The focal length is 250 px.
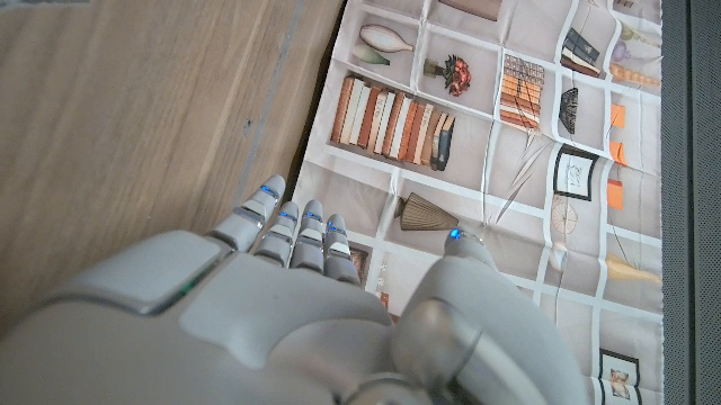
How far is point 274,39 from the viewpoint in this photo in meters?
0.256

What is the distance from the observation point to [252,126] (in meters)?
0.258

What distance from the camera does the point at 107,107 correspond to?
10.4cm

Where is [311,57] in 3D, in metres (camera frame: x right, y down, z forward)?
(-0.076, -0.240, 0.429)

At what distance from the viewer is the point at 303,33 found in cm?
35.1

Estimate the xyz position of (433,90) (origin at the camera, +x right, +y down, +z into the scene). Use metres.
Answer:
(0.172, -0.242, 0.553)

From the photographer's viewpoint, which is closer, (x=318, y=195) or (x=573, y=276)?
(x=318, y=195)

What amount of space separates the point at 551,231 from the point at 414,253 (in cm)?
31.2

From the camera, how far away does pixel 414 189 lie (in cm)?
51.0

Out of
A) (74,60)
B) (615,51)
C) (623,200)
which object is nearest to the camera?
(74,60)

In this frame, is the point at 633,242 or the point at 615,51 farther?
the point at 615,51

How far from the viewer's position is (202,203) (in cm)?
19.8

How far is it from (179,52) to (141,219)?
8.7 cm

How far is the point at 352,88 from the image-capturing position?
20.27 inches

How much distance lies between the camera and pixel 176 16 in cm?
12.7

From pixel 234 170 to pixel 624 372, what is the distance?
0.811 meters

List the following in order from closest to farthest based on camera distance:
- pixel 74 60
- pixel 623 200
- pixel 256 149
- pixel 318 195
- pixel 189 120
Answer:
pixel 74 60, pixel 189 120, pixel 256 149, pixel 318 195, pixel 623 200

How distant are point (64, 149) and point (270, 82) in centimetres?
21.4

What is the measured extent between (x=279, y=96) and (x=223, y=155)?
0.139m

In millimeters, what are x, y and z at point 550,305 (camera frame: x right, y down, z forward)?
(411, 189, 527)

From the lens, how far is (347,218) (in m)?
0.494

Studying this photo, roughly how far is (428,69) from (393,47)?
9.0 cm
